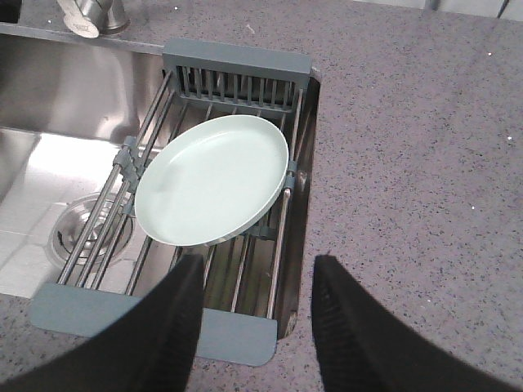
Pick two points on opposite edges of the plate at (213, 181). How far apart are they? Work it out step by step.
True span ~ 17.9 cm
Edge pixels: (144, 231), (282, 133)
Span in the image = sqrt((282 - 144)**2 + (231 - 133)**2) = 169 px
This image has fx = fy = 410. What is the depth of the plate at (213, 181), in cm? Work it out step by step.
Distance = focal length * true span / span in the image = 410 * 17.9 / 169 = 43.4 cm
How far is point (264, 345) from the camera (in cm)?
30.6
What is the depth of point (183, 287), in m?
0.09
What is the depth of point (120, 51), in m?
0.54
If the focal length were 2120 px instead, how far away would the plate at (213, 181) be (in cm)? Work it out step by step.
Distance = focal length * true span / span in the image = 2120 * 17.9 / 169 = 224.5 cm
